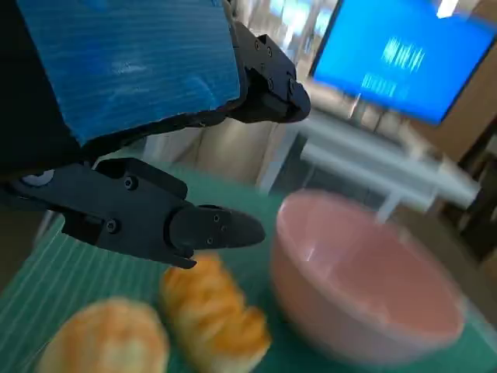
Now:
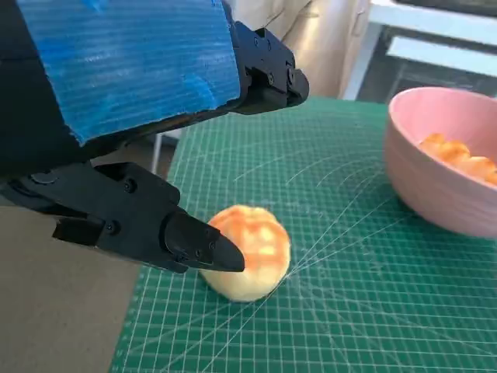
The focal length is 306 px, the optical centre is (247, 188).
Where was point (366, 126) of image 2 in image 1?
[274, 219]
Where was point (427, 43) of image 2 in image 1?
[332, 153]
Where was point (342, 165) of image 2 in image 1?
[247, 256]
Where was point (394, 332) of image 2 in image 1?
out of view
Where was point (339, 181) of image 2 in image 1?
[242, 273]
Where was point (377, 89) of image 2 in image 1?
[290, 183]
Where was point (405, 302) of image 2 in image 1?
out of view
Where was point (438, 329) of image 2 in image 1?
out of view
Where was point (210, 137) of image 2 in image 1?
hidden
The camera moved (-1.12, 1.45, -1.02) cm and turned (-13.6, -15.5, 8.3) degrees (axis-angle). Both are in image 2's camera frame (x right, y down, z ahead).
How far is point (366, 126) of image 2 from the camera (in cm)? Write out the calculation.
In image 1: (274, 219)
Lens distortion: small
With the camera's turn undone = (274, 219) rotated by (13.6, 15.5, -8.3) degrees = (361, 135)
Parallax in y = 135 - 126 = 9 px, too small to triangulate
Estimated depth ~ 45.4 cm
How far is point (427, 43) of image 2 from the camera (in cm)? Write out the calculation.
In image 1: (332, 153)
Lens distortion: small
With the camera's turn undone = (332, 153) rotated by (13.6, 15.5, -8.3) degrees = (428, 44)
Parallax in x = 428 - 427 = 1 px, too small to triangulate
Estimated depth ~ 94.5 cm
